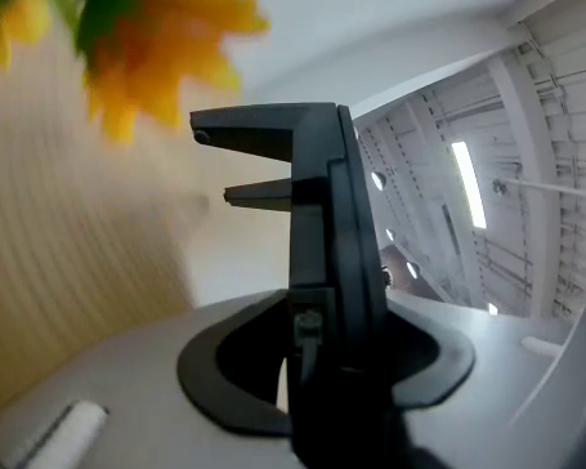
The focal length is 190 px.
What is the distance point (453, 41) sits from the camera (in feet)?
1.56

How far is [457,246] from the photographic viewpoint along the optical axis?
2694mm

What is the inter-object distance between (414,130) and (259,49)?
9.998 ft

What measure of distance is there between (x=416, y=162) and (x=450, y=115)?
1.28 metres

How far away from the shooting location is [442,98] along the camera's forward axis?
1563 millimetres

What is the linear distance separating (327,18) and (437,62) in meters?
0.63

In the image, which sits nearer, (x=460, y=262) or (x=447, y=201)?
(x=447, y=201)

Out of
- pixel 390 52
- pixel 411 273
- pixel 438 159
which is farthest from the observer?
pixel 411 273

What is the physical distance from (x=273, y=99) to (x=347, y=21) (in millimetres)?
447

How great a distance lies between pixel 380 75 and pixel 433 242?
384.9 cm

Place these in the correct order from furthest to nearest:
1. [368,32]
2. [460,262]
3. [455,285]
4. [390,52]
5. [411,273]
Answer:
[411,273] → [455,285] → [460,262] → [390,52] → [368,32]

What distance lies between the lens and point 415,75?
589 millimetres

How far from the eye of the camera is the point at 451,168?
2.15 m

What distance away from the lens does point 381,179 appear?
3.36m

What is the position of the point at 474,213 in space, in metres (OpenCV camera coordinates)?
(1.898, -0.143, 1.551)

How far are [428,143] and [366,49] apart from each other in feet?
7.20

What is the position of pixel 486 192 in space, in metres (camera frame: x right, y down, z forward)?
(2.400, -0.416, 1.725)

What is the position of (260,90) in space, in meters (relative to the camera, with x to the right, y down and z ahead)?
(-0.150, -0.596, 0.680)

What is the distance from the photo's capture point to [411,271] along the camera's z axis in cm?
406.7

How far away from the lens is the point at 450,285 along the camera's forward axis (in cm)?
346.3

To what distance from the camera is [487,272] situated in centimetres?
236.3

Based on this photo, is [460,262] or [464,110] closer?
[464,110]

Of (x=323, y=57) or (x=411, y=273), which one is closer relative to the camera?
(x=323, y=57)
